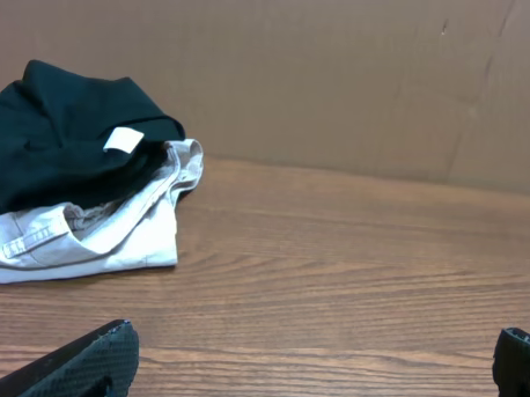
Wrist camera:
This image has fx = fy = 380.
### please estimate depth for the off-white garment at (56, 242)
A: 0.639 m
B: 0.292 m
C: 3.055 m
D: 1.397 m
B: 0.292 m

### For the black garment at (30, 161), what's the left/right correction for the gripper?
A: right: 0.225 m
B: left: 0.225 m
B: left: 0.225 m

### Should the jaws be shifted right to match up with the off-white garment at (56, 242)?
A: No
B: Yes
A: No

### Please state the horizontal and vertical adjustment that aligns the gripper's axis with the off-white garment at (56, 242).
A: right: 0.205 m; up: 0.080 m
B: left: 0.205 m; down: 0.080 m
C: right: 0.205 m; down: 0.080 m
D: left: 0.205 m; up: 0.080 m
B: left: 0.205 m; down: 0.080 m

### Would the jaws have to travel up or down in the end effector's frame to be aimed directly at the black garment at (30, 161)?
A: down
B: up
A: down

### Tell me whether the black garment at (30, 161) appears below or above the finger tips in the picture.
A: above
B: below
A: above

